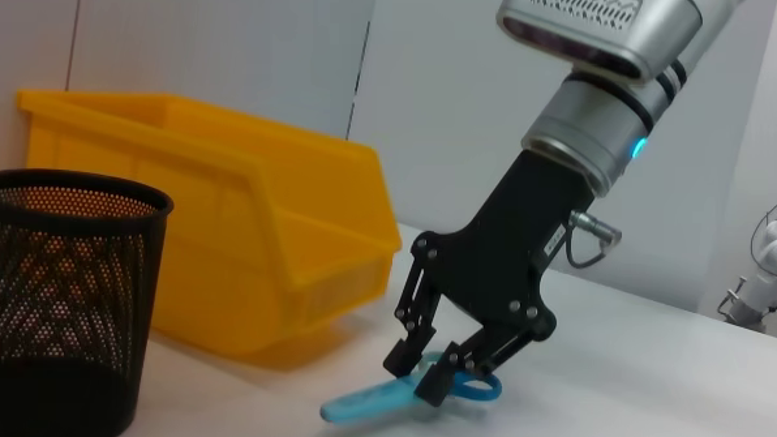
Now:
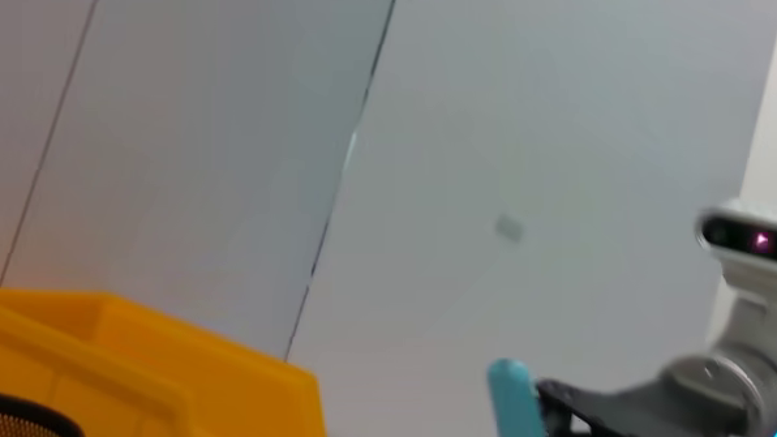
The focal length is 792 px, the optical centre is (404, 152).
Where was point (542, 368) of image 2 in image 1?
hidden
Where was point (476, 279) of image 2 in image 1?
[523, 58]
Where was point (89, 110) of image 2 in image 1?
out of view
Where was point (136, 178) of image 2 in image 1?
out of view
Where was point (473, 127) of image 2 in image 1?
out of view
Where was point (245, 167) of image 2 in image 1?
out of view
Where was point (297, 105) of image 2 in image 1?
out of view
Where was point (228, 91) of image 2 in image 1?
out of view
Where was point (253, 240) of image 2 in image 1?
[300, 37]
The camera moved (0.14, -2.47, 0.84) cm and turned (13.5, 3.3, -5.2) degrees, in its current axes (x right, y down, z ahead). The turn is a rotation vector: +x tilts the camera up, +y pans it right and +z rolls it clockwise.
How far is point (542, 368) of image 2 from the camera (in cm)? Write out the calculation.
Same point in image 1: hidden, so can't triangulate
Estimated depth ≈ 78.2 cm
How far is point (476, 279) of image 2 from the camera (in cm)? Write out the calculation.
Same point in image 1: (523, 58)
Lens distortion: small
With the camera's turn undone = (523, 58) rotated by (-13.5, -3.3, 5.2) degrees = (476, 254)
Parallax in y = 254 - 279 = -25 px
Pixels from centre = 254 - 152 = 102 px
Depth = (focal length · move down - pixels from centre · move ahead) / parallax = (792 · (-2.47) - 102 · 0.84) / (-25) = (-1956.24 - 85.68) / (-25) = -2041.92 / (-25) = 81.7 cm
